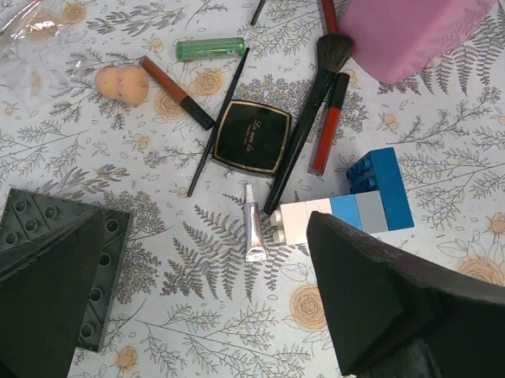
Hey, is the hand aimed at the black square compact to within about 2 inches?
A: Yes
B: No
B
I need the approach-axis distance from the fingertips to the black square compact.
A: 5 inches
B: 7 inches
B
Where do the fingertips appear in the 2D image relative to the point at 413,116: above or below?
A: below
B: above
A
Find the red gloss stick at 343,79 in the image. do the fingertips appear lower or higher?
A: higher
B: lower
B
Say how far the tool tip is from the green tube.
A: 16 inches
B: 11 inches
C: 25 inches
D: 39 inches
B
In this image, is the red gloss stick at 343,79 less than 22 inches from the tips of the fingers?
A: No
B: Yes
B
